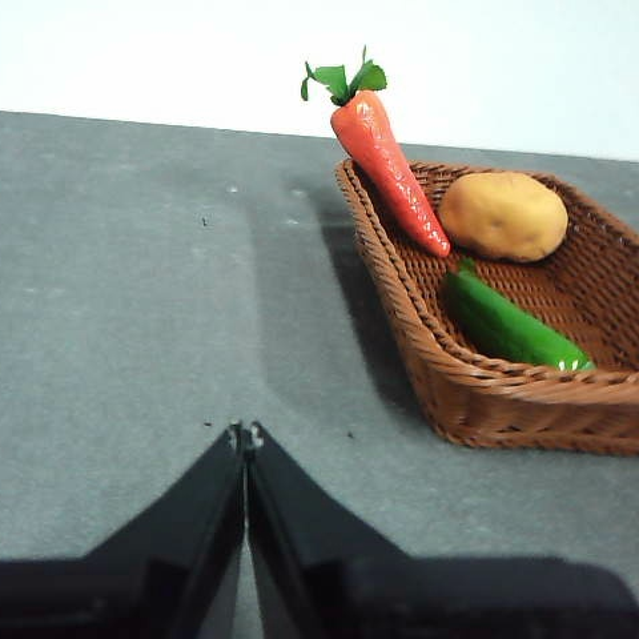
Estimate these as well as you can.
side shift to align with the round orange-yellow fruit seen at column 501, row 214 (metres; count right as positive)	0.186
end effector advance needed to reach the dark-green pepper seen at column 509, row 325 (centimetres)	19.9
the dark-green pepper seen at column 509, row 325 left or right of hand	right
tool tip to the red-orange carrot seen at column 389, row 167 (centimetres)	37.1
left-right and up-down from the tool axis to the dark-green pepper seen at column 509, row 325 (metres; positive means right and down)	0.146, 0.049
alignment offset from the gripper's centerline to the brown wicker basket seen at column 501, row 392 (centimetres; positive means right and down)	10.6, 4.5
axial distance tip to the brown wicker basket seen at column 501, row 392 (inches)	4.4
